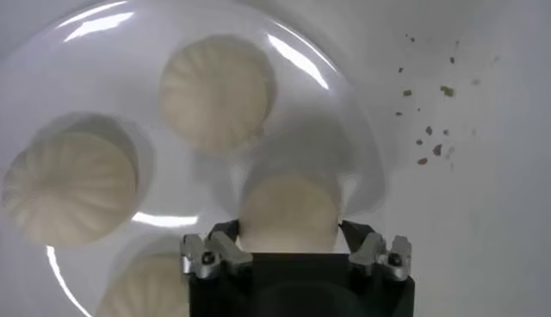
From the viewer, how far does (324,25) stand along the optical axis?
0.25m

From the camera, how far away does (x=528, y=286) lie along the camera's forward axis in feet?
0.94

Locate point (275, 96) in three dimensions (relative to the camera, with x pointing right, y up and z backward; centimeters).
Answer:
(-0.3, 5.4, -23.8)

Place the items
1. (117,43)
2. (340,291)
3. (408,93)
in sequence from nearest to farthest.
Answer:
(340,291), (117,43), (408,93)

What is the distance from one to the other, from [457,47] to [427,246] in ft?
0.63

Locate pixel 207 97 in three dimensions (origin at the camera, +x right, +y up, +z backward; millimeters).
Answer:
(-53, 48, -214)

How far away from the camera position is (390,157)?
26.4cm

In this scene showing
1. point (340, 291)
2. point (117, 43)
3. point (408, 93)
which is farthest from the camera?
point (408, 93)

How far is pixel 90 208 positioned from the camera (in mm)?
182

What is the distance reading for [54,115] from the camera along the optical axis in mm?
211

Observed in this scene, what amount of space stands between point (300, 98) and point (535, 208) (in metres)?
0.27

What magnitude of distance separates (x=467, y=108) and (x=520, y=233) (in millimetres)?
138

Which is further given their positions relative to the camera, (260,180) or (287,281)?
(260,180)

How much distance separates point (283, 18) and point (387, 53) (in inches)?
3.95

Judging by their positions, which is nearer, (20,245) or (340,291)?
(340,291)

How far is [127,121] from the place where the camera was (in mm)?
225

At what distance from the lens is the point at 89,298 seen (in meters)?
0.23

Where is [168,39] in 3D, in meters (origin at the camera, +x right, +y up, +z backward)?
(-0.085, 0.095, -0.219)

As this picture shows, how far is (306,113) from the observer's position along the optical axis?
24.1cm

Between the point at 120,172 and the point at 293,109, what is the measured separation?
5.53 inches

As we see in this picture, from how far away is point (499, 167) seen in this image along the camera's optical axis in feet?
0.92

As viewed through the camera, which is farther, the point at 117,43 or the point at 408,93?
the point at 408,93

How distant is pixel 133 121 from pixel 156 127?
0.058 feet
